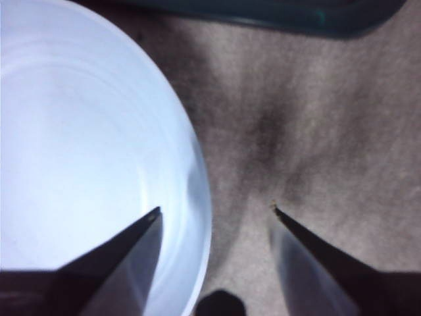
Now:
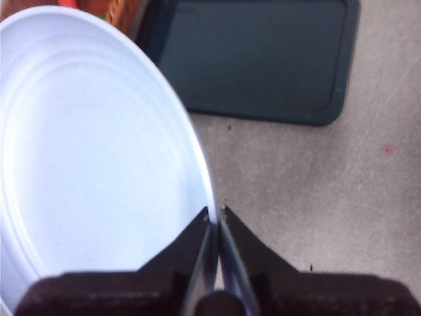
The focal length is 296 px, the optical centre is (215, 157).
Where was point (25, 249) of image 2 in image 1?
out of view
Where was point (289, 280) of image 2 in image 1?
on the gripper
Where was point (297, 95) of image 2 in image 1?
out of view
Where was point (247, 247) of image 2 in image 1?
on the gripper
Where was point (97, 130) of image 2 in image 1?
out of view
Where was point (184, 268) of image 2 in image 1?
on the gripper
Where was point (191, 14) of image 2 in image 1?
out of view
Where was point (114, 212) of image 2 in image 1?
out of view
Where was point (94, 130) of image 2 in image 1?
out of view
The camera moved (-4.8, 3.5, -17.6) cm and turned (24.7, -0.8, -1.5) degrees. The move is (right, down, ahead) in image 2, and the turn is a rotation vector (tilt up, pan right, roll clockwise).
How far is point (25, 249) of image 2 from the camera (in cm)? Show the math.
Same point in image 1: out of view, so can't triangulate
Estimated depth ≈ 19.4 cm
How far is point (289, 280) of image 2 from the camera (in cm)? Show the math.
Same point in image 1: it moves with the camera, so can't triangulate
Estimated depth ≈ 5.7 cm
